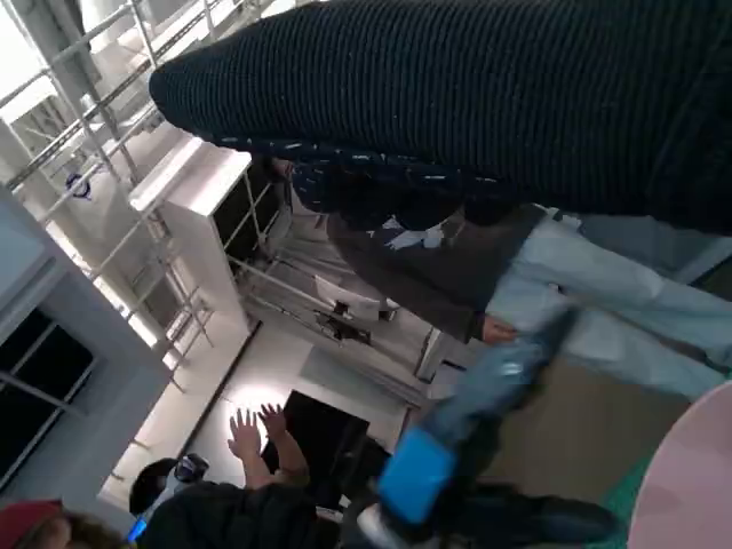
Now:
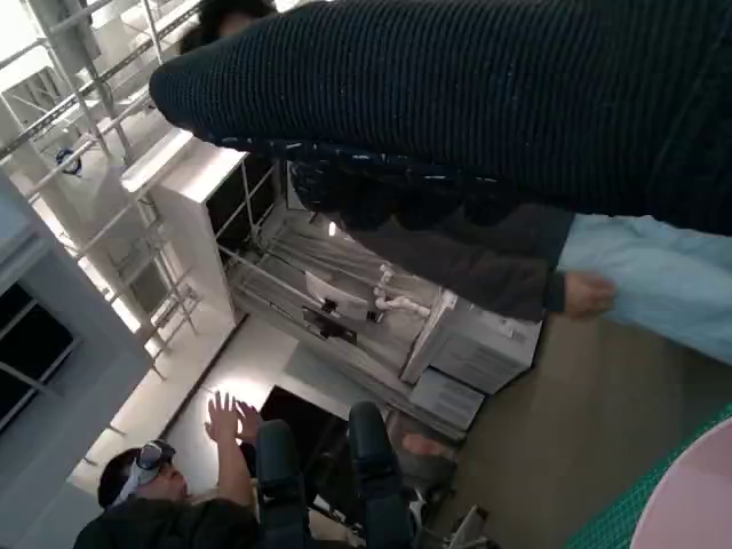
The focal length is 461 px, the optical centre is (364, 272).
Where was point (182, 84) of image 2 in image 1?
on the gripper
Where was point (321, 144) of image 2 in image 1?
on the gripper
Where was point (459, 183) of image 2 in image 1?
on the gripper
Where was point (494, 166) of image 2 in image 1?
on the gripper
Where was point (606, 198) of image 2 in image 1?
on the gripper
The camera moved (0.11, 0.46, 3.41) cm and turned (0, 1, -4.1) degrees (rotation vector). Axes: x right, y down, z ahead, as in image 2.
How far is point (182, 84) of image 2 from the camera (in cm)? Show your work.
In image 1: it moves with the camera, so can't triangulate
Estimated depth ≈ 10.3 cm
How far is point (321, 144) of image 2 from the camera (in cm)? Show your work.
In image 1: it moves with the camera, so can't triangulate
Estimated depth ≈ 9.7 cm
